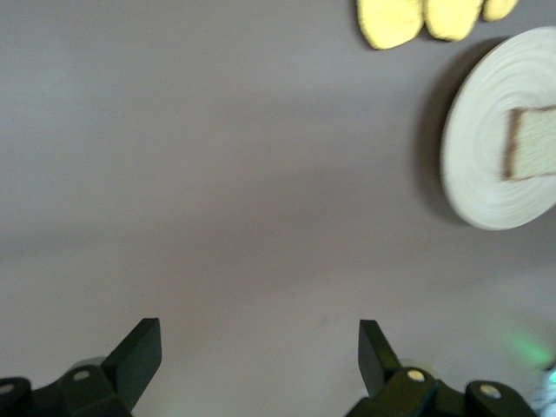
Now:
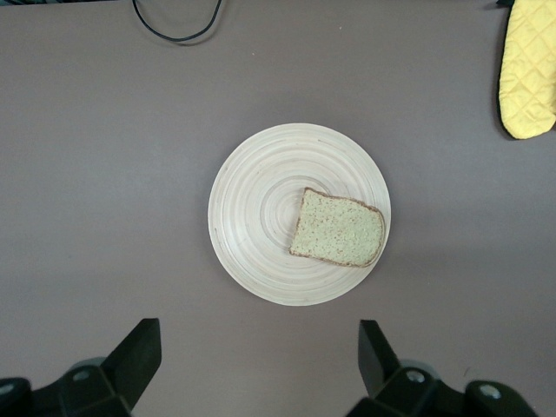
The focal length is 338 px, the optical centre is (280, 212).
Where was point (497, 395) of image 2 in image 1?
on the gripper
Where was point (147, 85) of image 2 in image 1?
out of view
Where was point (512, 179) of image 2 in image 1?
[370, 103]
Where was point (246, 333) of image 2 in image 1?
[37, 338]
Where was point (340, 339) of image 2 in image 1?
[175, 319]
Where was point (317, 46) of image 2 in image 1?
out of view
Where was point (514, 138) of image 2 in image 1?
[375, 48]
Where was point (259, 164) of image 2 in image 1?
out of view
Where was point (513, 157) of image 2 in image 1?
[372, 75]
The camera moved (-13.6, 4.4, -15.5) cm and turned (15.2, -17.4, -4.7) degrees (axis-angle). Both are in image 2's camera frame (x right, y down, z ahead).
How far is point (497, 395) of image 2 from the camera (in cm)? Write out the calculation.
Same point in image 1: it moves with the camera, so can't triangulate
Depth ≈ 9.3 cm
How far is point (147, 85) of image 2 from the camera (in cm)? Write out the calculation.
Same point in image 1: out of view, so can't triangulate
Depth ≈ 58.4 cm
